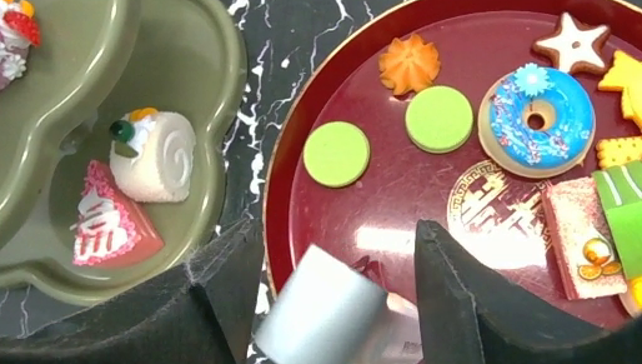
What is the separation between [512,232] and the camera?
0.332 meters

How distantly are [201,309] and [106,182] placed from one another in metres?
0.299

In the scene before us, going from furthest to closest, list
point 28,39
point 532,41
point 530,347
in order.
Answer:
1. point 532,41
2. point 28,39
3. point 530,347

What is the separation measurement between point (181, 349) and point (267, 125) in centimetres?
31.0

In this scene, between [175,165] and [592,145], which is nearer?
[592,145]

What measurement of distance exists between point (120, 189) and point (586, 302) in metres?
0.303

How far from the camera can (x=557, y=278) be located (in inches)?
12.62

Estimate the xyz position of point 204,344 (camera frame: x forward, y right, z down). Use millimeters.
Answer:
(100, -21, 29)

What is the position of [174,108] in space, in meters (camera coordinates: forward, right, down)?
(0.401, -0.106, -0.054)

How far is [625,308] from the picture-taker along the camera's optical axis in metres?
0.306

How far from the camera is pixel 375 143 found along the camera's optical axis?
36.5cm

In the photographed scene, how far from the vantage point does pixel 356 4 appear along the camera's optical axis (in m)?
0.394

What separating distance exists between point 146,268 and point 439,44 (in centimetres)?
25.2

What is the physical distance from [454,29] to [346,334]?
0.270 metres

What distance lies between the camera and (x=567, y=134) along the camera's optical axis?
1.001ft

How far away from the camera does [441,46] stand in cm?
36.7

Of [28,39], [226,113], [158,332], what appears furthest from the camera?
[226,113]

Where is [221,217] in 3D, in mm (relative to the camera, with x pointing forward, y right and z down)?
(384, -68, 24)

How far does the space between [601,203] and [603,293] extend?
49mm

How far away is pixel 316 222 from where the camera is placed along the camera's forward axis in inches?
14.31

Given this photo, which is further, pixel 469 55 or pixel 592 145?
pixel 469 55

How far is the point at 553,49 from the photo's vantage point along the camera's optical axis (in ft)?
1.112

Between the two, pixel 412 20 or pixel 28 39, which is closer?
pixel 28 39
